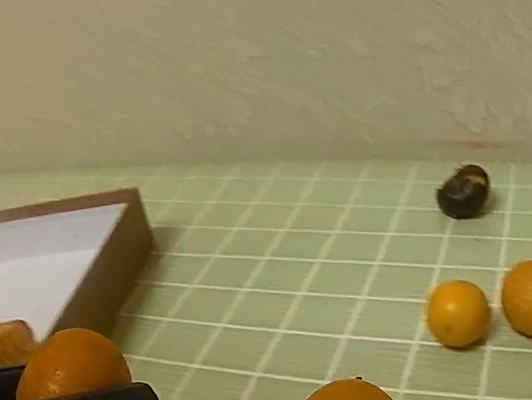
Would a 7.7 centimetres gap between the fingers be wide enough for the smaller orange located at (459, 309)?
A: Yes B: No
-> A
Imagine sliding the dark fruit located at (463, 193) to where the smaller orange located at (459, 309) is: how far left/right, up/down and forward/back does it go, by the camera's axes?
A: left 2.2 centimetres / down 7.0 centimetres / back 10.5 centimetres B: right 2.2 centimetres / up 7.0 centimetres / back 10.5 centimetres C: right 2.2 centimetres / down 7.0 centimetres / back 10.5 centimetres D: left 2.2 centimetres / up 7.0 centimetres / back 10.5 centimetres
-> A
